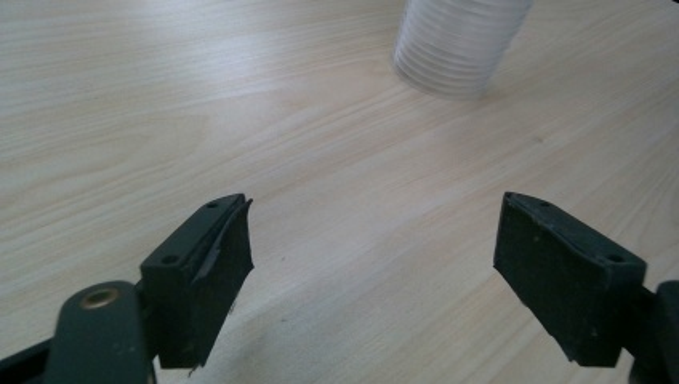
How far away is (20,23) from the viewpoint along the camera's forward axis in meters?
0.21

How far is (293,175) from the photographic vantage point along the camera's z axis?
0.561ft

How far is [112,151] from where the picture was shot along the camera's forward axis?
16.3cm

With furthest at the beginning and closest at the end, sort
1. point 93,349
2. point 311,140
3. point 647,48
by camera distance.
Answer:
point 647,48 > point 311,140 > point 93,349

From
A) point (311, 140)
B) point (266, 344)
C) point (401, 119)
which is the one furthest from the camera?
point (401, 119)

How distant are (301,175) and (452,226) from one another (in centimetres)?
7.7

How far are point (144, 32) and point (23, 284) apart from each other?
0.555 ft

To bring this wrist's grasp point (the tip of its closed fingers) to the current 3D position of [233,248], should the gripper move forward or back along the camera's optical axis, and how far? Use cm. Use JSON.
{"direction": "back", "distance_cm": 2.9}

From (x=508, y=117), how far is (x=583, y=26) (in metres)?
0.20

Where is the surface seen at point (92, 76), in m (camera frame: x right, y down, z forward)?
(-0.138, -0.065, 0.192)

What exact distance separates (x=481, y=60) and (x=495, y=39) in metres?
0.01

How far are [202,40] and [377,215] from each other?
16.7cm

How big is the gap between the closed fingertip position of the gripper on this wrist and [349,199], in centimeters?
5.4

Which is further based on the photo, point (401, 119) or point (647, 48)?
point (647, 48)

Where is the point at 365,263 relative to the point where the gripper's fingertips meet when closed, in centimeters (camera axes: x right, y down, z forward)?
(0.2, 2.3, 3.4)

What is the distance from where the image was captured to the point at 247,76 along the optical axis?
0.21m

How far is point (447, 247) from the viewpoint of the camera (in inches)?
6.24

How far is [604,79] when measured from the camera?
0.28 metres

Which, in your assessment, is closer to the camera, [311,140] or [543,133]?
[311,140]

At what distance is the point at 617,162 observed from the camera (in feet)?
0.70

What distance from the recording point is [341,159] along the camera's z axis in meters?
0.18

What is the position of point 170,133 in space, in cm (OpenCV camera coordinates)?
(-8.6, -3.0, 17.5)

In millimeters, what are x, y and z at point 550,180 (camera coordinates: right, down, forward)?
(119, -7, 196)

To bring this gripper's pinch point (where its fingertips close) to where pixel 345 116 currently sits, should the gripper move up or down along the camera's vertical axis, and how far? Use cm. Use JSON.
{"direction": "up", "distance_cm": 5.2}

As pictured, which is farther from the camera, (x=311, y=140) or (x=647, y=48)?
(x=647, y=48)

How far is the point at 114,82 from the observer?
0.628 ft

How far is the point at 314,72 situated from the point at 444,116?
0.09m
